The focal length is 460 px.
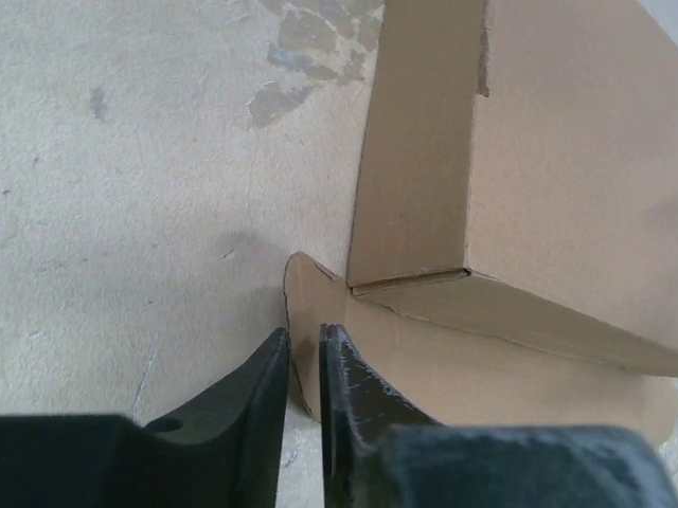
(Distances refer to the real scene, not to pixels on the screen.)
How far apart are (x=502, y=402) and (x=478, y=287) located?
0.109 meters

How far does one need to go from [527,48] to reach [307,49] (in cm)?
8.8

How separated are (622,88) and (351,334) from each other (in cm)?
17.2

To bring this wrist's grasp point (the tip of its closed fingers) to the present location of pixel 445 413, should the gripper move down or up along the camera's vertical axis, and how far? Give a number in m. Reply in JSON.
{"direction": "down", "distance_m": 0.047}

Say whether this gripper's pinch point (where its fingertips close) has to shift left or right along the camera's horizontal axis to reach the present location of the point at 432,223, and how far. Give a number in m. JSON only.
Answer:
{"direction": "right", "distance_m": 0.040}

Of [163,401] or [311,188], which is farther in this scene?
[311,188]

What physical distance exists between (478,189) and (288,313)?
0.079 metres

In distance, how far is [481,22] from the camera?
0.535 feet

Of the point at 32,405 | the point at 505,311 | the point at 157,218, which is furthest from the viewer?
the point at 505,311

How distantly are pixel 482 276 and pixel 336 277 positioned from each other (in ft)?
0.208

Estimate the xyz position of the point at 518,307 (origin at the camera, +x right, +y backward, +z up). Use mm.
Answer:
(67, -169, -20)

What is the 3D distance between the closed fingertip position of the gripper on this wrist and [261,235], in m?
0.044

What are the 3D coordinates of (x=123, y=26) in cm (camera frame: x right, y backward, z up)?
(-7.2, -15.1, 7.6)

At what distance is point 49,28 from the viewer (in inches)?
5.46

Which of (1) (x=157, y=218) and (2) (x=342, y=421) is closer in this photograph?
(2) (x=342, y=421)

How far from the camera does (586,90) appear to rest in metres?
0.194

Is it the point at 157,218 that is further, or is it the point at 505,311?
the point at 505,311

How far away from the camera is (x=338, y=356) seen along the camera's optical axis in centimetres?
11.3

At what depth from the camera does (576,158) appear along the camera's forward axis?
0.594 ft

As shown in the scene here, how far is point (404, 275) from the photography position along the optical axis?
156 millimetres

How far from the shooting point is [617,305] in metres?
0.182

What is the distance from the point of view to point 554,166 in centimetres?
17.1

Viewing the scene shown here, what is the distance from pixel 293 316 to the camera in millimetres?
169

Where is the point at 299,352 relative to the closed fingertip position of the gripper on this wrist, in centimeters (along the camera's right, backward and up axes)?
(-0.5, -2.0, -1.1)

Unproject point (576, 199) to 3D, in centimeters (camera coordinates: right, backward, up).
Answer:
(9.2, -17.6, 2.1)

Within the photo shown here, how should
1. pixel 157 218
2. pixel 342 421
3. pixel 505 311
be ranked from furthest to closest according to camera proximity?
1. pixel 505 311
2. pixel 157 218
3. pixel 342 421

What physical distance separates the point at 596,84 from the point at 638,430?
0.238 meters
